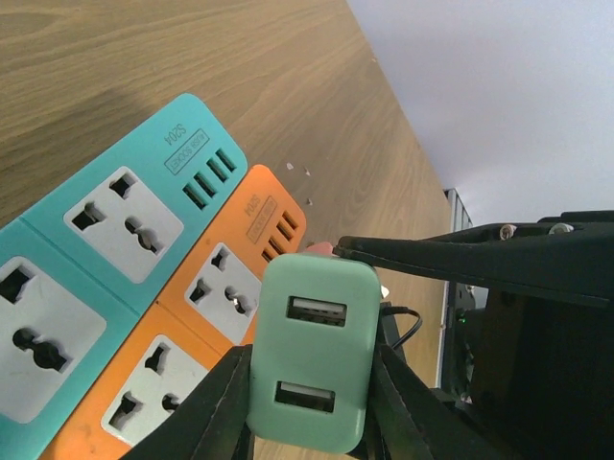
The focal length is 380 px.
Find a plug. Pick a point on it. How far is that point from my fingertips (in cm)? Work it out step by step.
Where the fingertips would meet: pixel (308, 368), depth ≈ 9.5 cm
Plug: pixel (312, 355), depth ≈ 7.7 cm
Forward = object depth − fingertip depth = 7.7 − 9.5 = -1.8 cm
Right of the fingertips ≈ 0.1 cm
Down from the fingertips ≈ -0.9 cm
Distance = √(forward² + right² + down²) = √((-1.8)² + 0.1² + (-0.9)²) = 2.0 cm
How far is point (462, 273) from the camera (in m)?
0.09
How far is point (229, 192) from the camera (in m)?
0.18
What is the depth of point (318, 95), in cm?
36.0
